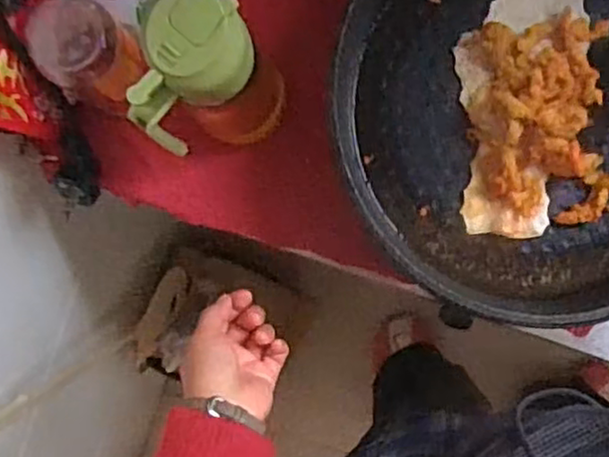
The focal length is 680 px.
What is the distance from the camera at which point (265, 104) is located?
0.560 metres

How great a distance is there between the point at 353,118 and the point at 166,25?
167mm

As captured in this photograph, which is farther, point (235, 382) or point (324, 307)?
point (324, 307)

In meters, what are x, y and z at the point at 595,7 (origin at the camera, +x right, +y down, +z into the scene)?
(0.225, -0.169, 0.521)

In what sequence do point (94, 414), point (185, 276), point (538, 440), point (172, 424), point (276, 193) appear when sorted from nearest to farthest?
1. point (538, 440)
2. point (172, 424)
3. point (276, 193)
4. point (94, 414)
5. point (185, 276)

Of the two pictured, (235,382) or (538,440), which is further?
(235,382)

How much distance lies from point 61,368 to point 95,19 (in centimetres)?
50.0

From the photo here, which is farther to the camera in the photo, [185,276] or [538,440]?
[185,276]

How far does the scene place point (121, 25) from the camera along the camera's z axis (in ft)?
1.654

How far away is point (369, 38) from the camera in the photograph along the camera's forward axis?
535mm

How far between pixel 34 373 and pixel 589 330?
585 millimetres

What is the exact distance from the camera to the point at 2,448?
2.512ft

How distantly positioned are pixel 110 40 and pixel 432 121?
0.236m

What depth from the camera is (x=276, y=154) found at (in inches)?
25.24

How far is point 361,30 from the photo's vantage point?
53.5 centimetres

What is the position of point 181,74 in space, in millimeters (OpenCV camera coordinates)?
(-70, -88, 424)

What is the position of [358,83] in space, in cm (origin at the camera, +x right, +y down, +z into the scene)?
(4.4, -11.0, 54.0)

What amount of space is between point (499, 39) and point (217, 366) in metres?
0.323

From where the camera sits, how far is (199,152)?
613 mm

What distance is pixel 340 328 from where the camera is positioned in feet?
4.176

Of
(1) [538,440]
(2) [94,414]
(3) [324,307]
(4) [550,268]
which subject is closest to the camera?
(1) [538,440]

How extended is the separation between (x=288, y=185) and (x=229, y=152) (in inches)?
2.41

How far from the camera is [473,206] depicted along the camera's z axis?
52.2 cm
